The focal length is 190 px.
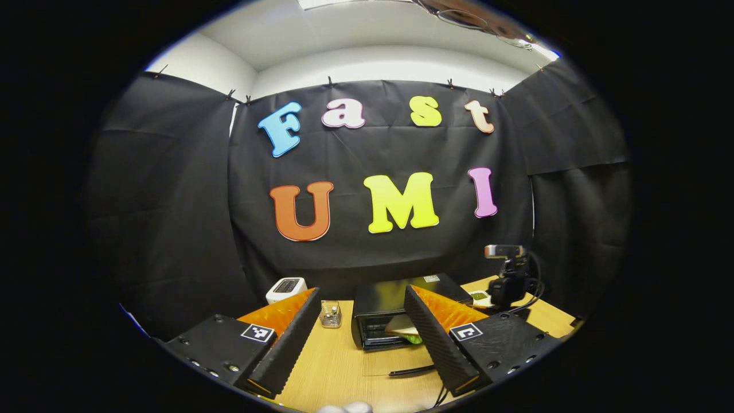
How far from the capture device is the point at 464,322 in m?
0.075

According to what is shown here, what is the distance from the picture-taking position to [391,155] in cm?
78.3

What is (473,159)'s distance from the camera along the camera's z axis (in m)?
0.780

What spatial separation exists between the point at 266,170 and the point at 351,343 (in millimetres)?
875

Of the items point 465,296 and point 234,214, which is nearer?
point 465,296

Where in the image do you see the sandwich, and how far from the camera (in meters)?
(401,328), 0.392 meters

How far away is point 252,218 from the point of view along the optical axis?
74.8 cm

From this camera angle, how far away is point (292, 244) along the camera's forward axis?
75.6 cm

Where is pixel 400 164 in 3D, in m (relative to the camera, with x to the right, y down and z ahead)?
(0.163, -0.238, 0.787)

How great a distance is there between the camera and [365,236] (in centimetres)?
76.1

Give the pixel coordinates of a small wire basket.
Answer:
[331,314]

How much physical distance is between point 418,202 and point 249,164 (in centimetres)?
83.9

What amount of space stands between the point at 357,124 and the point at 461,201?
636 millimetres

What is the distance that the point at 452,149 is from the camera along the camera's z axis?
77.6 centimetres

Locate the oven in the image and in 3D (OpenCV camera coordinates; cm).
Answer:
[378,299], at (3.7, 26.7, 43.6)

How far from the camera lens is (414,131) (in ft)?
2.570

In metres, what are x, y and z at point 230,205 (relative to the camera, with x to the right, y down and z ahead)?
(-0.663, -0.033, 0.733)

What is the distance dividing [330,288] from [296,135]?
82.7 cm
